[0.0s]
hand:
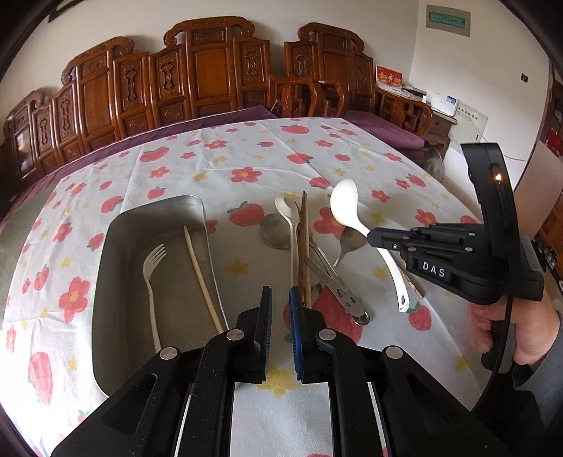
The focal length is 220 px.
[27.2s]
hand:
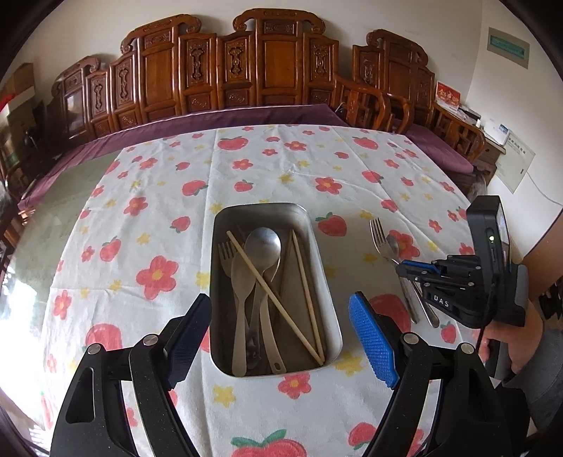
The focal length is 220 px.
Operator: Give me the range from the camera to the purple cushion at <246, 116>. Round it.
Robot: 92 centimeters
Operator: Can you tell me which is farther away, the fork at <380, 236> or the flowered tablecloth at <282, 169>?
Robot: the flowered tablecloth
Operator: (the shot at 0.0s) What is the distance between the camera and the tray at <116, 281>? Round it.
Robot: 18 centimeters
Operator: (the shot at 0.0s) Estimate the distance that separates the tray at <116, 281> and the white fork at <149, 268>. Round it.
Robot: 4 centimeters
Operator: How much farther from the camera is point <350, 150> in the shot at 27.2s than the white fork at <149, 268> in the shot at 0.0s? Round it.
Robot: 31 centimeters
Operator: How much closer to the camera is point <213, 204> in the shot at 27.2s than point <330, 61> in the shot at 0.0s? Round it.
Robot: 69 centimeters
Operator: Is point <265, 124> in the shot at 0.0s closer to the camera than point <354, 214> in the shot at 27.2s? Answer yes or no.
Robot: no
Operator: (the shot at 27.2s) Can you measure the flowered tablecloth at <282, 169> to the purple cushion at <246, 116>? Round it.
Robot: 68 centimeters
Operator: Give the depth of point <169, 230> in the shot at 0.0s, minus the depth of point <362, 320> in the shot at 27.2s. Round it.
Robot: 16 centimeters
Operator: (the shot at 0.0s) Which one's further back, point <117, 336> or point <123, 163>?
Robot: point <123, 163>
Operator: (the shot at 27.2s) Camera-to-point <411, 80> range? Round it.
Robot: 99 centimeters
